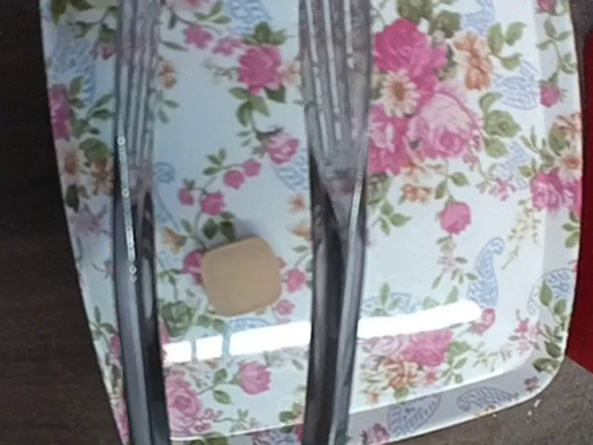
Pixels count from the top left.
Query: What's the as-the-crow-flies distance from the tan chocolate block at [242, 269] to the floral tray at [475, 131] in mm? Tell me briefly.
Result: Looks like 111 mm.
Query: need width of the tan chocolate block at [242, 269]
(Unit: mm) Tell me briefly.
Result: Just about 27 mm.
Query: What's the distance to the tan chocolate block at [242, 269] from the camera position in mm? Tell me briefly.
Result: The depth is 159 mm.
